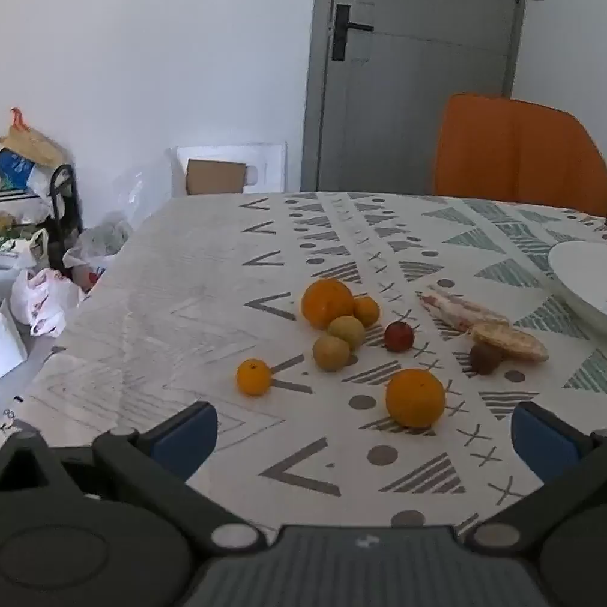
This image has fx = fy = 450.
If the dark brown fruit at <486, 358> is dragged toward the large orange at <326, 301>, which side of the dark brown fruit at <486, 358> trails, left or right?
1) right 2) left
-> 1)
Would shoving the red fruit at <399, 335> rightward bring it closer to the middle of the picture?
1) yes 2) no
-> 2)
Suppose the dark brown fruit at <486, 358> is to be moved into the large orange at <326, 301>'s column of the photo. Is the needed shift toward the right?
1) no 2) yes
-> 1)
